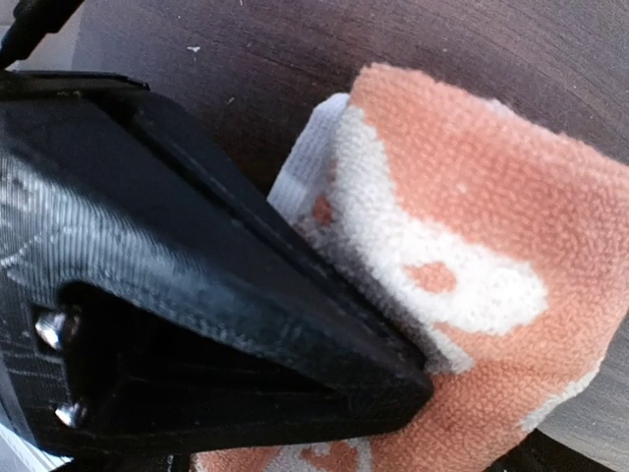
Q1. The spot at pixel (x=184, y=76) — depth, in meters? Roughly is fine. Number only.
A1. 0.10

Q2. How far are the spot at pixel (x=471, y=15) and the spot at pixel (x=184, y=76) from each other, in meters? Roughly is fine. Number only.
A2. 0.10

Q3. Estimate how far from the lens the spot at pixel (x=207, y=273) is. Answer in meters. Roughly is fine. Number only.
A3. 0.03

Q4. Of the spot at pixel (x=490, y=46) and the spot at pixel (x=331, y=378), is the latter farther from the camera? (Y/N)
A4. N

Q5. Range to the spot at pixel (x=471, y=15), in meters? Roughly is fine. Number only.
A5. 0.08

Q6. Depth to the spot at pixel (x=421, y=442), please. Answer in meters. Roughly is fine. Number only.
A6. 0.05

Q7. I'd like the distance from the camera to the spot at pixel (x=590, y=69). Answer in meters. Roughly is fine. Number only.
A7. 0.07

